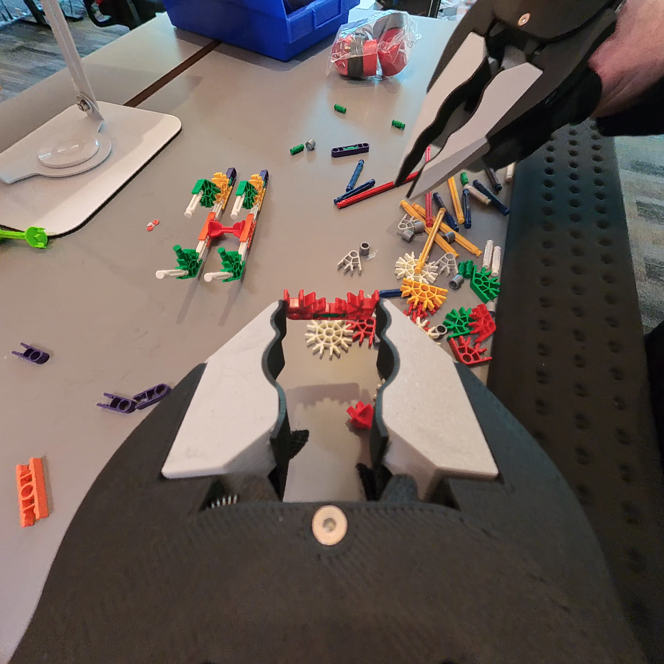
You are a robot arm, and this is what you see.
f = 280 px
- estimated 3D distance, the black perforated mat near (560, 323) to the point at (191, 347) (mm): 282
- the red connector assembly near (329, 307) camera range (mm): 149
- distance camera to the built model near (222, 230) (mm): 261
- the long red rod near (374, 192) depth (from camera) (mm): 298
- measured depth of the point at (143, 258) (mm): 259
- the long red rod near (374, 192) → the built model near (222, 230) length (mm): 161
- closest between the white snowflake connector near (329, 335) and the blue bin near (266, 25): white snowflake connector
